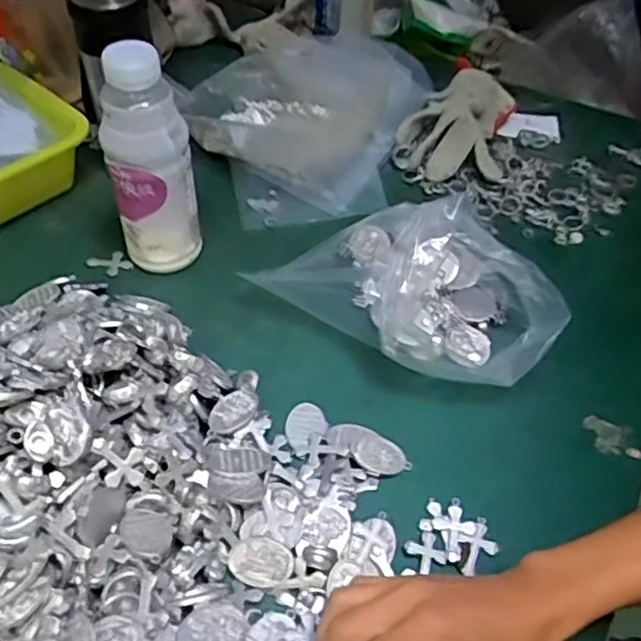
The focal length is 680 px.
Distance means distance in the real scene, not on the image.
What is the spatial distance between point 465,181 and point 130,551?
0.498m

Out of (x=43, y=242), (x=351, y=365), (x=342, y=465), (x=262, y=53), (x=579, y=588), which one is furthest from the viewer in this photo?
(x=262, y=53)

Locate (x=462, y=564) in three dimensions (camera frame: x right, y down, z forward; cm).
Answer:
(9.4, 16.1, 44.7)

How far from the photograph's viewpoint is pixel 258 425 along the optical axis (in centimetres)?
49.8

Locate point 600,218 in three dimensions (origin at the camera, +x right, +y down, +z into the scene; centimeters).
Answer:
(28.4, -10.3, 68.7)

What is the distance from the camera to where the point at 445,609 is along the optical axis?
349mm

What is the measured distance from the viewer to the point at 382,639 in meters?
0.347

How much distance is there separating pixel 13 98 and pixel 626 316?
62.7cm

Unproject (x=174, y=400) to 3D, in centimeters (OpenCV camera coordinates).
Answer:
(-10.2, 5.6, 47.8)

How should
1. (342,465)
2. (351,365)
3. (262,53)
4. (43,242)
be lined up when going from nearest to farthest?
(342,465), (351,365), (43,242), (262,53)

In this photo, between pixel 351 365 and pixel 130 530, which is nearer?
pixel 130 530

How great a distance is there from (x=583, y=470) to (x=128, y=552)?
32.1 cm

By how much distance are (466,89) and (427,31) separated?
3.200 feet

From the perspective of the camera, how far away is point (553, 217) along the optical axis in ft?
2.248

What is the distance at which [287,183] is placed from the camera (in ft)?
2.318

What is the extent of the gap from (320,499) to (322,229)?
299 millimetres

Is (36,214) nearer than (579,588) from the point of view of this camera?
No

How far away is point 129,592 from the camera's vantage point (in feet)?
1.296

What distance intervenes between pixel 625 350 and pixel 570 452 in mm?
123

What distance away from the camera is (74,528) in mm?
407

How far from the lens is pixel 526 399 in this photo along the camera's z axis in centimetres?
53.0

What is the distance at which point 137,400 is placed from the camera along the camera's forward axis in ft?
1.489

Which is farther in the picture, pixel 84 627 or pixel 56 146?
pixel 56 146
